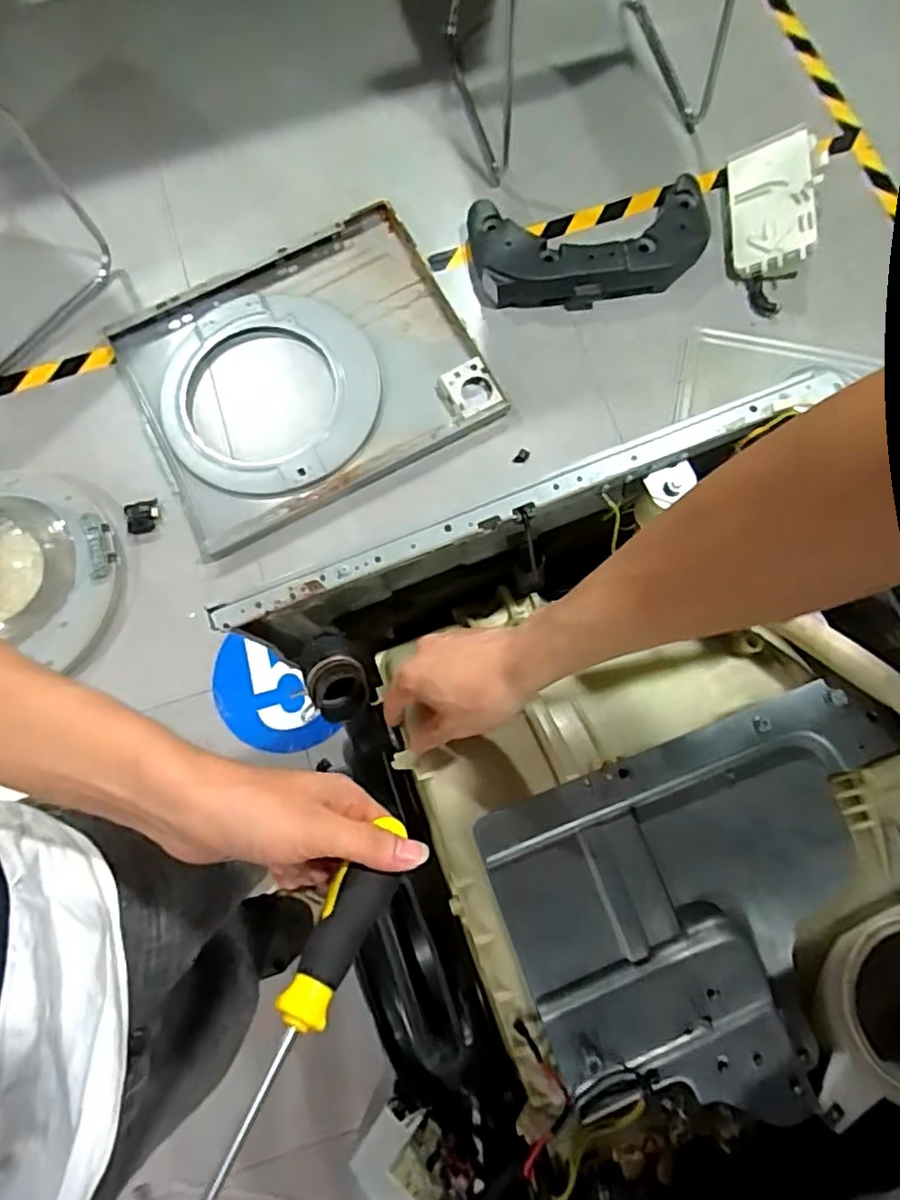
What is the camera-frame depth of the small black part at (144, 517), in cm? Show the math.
Edges: (124, 515), (161, 515)
Actual size across the line of sight ≈ 7.3 cm
Size in pixels = 161 - 124 = 37 px
Focal length ≈ 640 px
Depth = focal length · actual size / size in pixels = 640 · 7.3 / 37 = 126.3 cm
